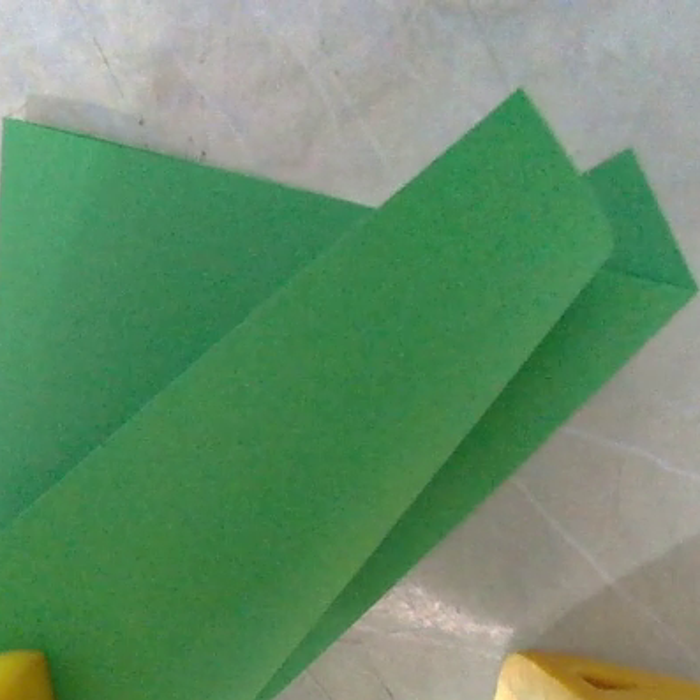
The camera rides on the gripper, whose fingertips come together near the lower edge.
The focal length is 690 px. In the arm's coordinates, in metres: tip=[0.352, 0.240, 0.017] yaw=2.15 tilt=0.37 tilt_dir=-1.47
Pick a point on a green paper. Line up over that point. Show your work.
Green paper: at (173, 568)
Going straight down, the gripper lands at: (292, 662)
Error right in the image ≈ -0.009 m
Error up in the image ≈ 0.021 m
Image right, in the arm's axes = (cos(yaw), sin(yaw)) = (cos(2.15), sin(2.15)) = (-0.547, 0.837)
Image up, in the arm's axes = (-sin(yaw), cos(yaw)) = (-0.837, -0.547)
Move = error right × image right + error up × image up = -0.009 × (-0.547, 0.837) + 0.021 × (-0.837, -0.547) = (-0.013, -0.019) m
Target = tip + move = (0.352, 0.240) + (-0.013, -0.019) = (0.339, 0.221) m
Length of the move = √((-0.013)² + (-0.019)²) = 0.023 m
Already lined up (within 0.02 m)? 0.023 ≥ 0.02, so no
